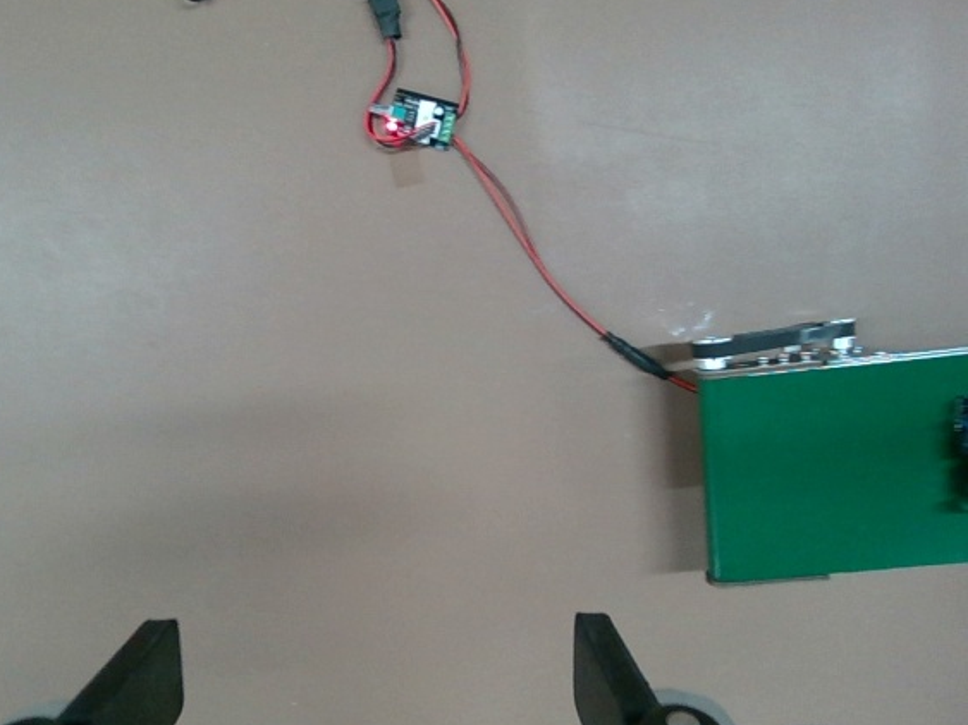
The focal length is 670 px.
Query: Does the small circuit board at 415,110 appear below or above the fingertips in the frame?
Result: Above
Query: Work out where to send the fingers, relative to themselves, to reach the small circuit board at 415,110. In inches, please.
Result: Right 0.1 in, up 9.2 in, forward 14.0 in
